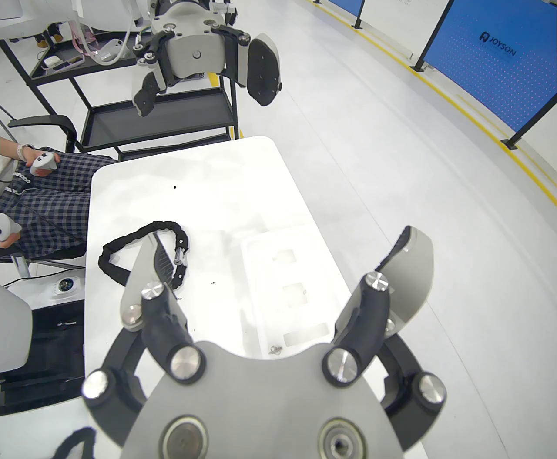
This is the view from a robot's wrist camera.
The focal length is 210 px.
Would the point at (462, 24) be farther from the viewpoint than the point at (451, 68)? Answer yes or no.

no

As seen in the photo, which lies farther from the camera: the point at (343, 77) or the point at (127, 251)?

the point at (343, 77)

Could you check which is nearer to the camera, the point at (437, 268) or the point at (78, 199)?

the point at (78, 199)

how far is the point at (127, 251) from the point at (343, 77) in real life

about 2.53 m

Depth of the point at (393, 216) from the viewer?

about 1.32 m

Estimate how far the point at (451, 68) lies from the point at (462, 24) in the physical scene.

about 0.42 m

